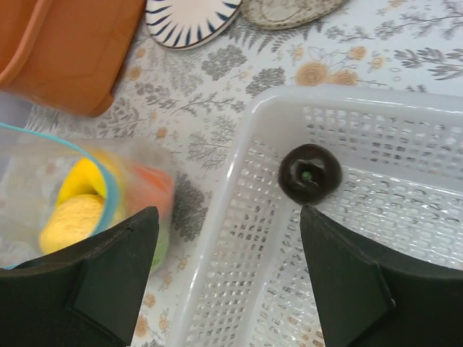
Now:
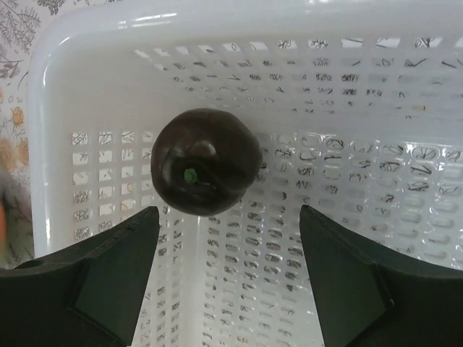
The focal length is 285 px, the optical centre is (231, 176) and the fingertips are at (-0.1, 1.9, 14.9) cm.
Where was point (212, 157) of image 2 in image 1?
[321, 168]
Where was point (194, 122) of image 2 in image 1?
[313, 148]
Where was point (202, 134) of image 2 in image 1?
[318, 155]
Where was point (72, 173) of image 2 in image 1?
[246, 158]
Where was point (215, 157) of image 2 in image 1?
[323, 169]
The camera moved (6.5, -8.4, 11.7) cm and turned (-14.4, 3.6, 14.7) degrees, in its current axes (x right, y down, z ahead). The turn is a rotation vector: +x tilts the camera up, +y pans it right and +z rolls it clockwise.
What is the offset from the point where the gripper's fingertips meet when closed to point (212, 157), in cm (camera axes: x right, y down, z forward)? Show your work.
Same point in image 1: (321, 168)
Lens distortion: small
Without the rotation = (321, 168) rotated by (14.4, -3.6, -14.7) degrees = (291, 74)
Shift in y = 74 - 157 = -83 px
Pixels from centre = 74 - 176 = -102 px
Depth = (focal length · move down - pixels from centre · move ahead) / shift = (285 · (-8.4) - (-102) · 11.7) / (-83) = (-2394 - (-1193.4)) / (-83) = -1200.6 / (-83) = 14.5 cm
Right of the camera = (x - centre x) · depth / focal length = (212 - 231) · 14.5 / 285 = -1.0 cm
Down from the camera = (y - centre y) · depth / focal length = (157 - 176) · 14.5 / 285 = -1.0 cm
Offset = (right, down, depth) - fingertips = (-1.0, -1.0, 14.5) - (-0.1, 1.9, 14.9) = (-0.9, -2.9, -0.4) cm
Between the fingers? no
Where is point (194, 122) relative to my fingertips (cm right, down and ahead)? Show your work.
Same point in image 1: (313, 148)
Lens distortion: small
Without the rotation = (313, 148) rotated by (14.4, -3.6, -14.7) degrees = (279, 55)
Shift in x = 279 - 194 = 85 px
Pixels from centre = 279 - 231 = 48 px
Depth = (focal length · move right - pixels from centre · move ahead) / shift = (285 · 6.5 - 48 · 11.7) / 85 = (1852.5 - 561.6) / 85 = 1290.9 / 85 = 15.2 cm
Right of the camera = (x - centre x) · depth / focal length = (194 - 231) · 15.2 / 285 = -2.0 cm
Down from the camera = (y - centre y) · depth / focal length = (122 - 176) · 15.2 / 285 = -2.9 cm
Offset = (right, down, depth) - fingertips = (-2.0, -2.9, 15.2) - (-0.1, 1.9, 14.9) = (-1.9, -4.8, 0.3) cm
Between the fingers? no
